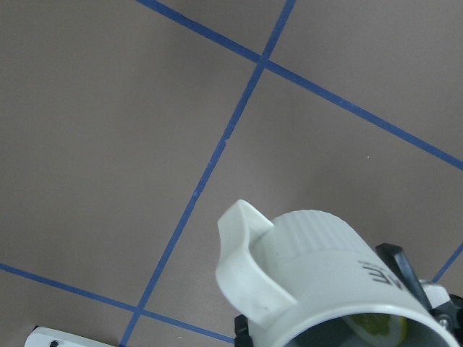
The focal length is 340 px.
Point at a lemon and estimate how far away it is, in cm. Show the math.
Position in the image: (380, 329)
Opposite edges: (352, 330), (406, 330)
Apparent size = 406 - 352 = 54 px
Real size ≈ 2.6 cm
Depth = focal length × real size / apparent size = 340 × 2.6 / 54 = 16.4 cm
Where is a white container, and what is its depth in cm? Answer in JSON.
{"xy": [298, 271], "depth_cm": 15.5}
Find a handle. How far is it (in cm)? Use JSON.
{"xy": [255, 294], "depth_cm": 14.1}
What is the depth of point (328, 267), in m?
0.151
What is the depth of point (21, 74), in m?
0.376
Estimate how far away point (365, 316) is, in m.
0.172
